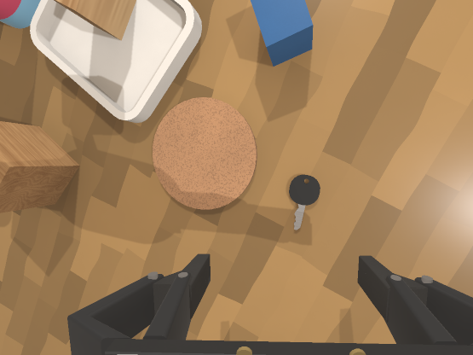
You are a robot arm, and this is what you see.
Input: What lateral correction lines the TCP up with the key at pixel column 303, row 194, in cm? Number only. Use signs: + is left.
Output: -1.9
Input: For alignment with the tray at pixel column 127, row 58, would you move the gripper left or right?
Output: left
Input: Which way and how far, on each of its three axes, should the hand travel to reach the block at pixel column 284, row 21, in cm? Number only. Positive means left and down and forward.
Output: 0.0, -15.8, 2.3
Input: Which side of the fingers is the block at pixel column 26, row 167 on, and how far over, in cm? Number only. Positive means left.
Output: 20.7
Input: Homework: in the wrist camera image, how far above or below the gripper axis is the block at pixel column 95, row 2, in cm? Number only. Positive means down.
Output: -18.5
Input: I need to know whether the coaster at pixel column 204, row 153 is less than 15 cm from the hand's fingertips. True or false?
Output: true
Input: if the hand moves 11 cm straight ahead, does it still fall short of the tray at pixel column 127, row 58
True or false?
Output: false
